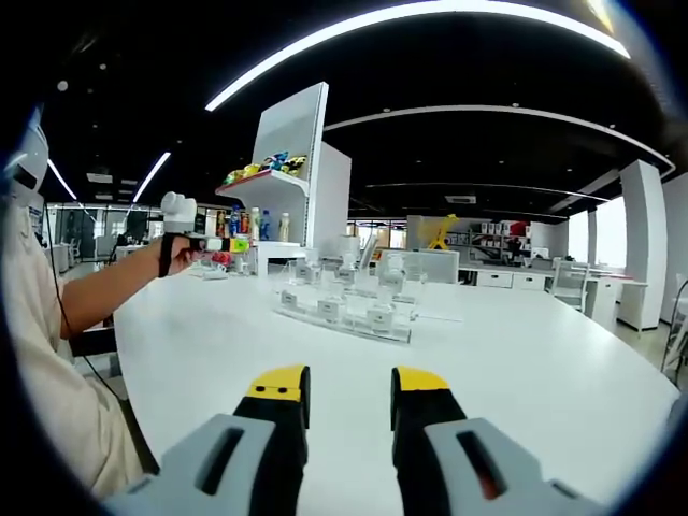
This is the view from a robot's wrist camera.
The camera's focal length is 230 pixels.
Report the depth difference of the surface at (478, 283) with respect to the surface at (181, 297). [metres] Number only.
1.62
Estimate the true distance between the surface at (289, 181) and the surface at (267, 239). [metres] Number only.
0.44
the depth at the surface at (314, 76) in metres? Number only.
2.00
